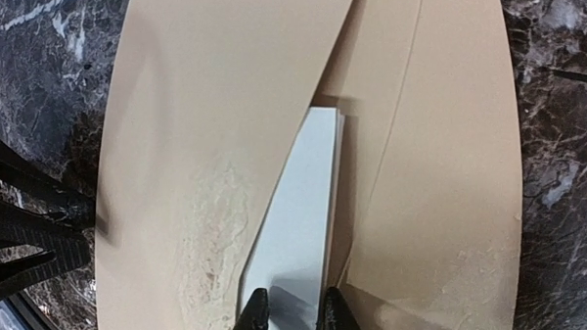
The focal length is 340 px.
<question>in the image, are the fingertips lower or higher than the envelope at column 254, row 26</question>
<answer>Lower.</answer>
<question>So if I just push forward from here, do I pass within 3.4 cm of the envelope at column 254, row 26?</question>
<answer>No</answer>
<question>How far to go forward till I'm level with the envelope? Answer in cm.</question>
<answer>4.2 cm forward.</answer>
